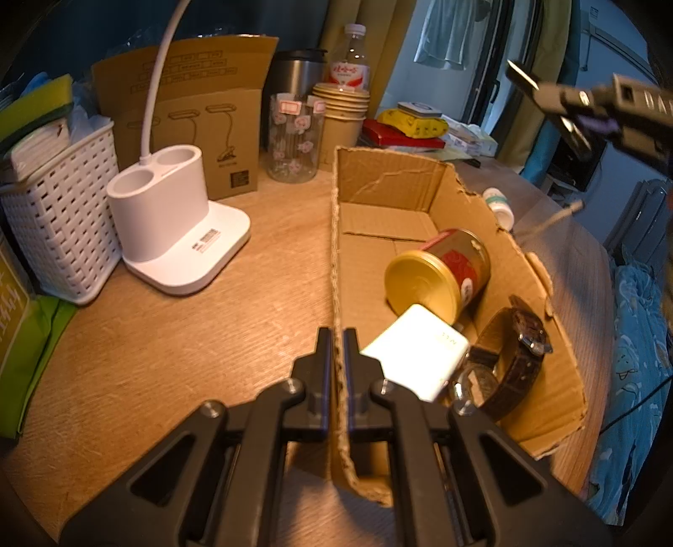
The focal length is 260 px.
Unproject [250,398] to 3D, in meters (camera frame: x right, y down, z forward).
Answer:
(-0.048, 0.072, 0.128)

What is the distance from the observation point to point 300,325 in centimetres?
16.9

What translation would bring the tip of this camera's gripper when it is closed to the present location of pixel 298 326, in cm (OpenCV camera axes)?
(-2.4, 0.1, 3.8)

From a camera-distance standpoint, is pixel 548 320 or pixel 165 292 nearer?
pixel 548 320

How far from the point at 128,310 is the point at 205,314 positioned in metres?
0.07

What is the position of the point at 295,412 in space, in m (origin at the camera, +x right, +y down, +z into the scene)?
(-0.012, 0.044, 0.072)

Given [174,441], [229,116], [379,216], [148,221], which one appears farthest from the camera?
[379,216]

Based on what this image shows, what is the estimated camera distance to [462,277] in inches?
5.55

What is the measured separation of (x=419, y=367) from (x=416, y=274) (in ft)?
0.18

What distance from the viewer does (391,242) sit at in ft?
0.79

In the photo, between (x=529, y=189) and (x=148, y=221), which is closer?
(x=148, y=221)

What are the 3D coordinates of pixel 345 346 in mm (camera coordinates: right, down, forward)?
(5, 31, 105)

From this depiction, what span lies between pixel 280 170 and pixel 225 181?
0.231ft

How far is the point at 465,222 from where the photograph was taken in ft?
0.68

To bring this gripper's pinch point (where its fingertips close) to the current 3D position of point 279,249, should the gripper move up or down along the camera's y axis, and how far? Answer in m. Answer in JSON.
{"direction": "up", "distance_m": 0.054}

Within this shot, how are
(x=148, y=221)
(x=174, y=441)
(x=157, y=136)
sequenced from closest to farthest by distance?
(x=174, y=441) < (x=148, y=221) < (x=157, y=136)

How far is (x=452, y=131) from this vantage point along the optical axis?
51.9 centimetres

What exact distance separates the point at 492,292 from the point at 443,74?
2008 millimetres

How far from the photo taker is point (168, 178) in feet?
0.50

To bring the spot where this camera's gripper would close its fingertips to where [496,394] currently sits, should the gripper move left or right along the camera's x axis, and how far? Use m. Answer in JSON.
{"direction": "right", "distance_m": 0.082}

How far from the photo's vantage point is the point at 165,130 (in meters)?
0.17

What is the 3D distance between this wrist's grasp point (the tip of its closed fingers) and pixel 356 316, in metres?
0.05

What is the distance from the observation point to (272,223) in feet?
0.79

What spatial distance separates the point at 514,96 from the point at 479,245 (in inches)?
48.83

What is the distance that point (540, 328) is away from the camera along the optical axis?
0.10m

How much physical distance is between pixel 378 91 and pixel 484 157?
0.36 m

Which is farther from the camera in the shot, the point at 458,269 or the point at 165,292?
the point at 165,292
